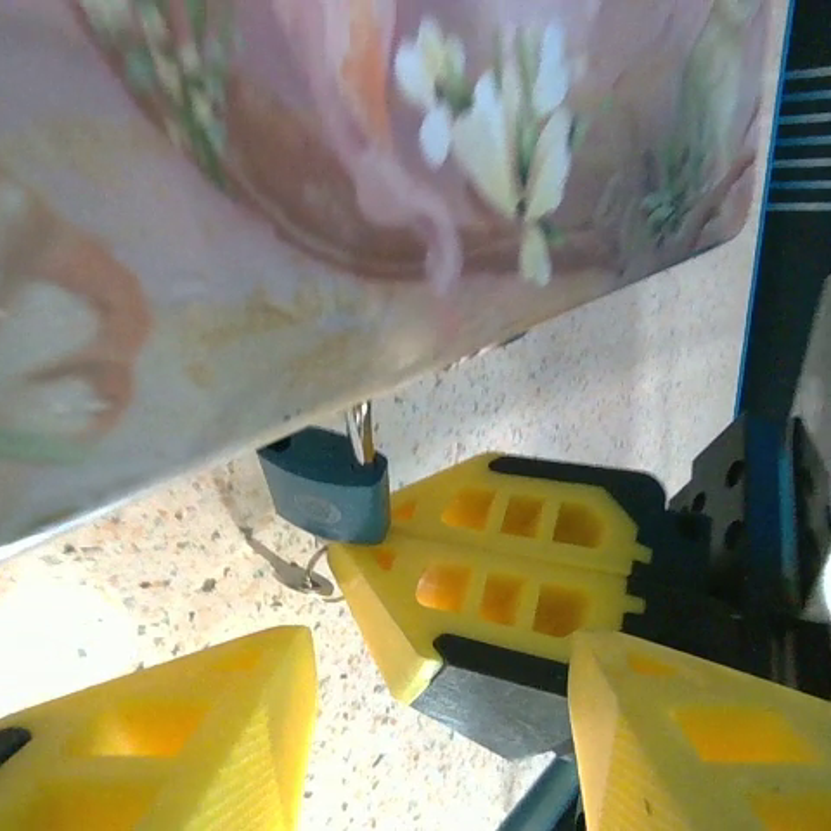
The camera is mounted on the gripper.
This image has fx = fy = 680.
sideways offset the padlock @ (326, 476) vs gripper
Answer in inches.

That's 0.8 inches left.

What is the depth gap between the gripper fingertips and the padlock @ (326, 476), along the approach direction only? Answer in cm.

Still 3.7 centimeters.

